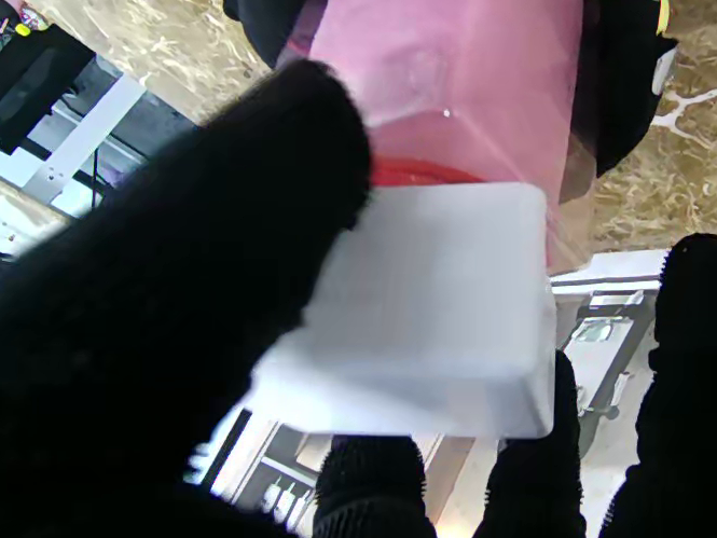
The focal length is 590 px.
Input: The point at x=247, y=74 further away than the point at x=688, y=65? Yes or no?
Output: Yes.
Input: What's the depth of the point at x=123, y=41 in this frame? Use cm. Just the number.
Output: 73.3
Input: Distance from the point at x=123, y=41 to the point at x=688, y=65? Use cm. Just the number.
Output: 61.9
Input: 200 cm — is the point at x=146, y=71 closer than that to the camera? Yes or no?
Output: Yes.
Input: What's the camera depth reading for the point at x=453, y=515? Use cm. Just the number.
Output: 58.0
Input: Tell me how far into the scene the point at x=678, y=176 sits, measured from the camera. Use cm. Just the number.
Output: 45.0
